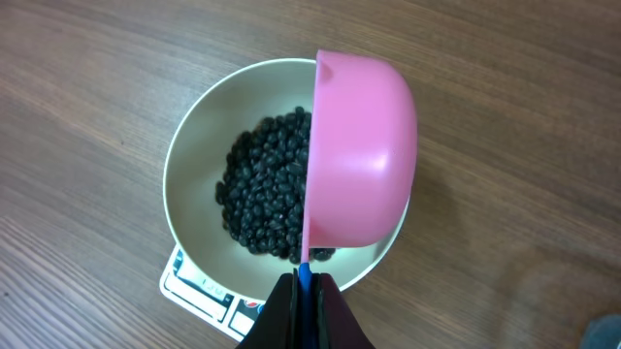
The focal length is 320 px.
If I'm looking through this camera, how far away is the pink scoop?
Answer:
8.9 cm
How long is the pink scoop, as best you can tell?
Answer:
6.1 cm
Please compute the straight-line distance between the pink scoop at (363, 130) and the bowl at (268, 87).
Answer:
17.0 cm
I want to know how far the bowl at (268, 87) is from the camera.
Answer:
24.3 cm
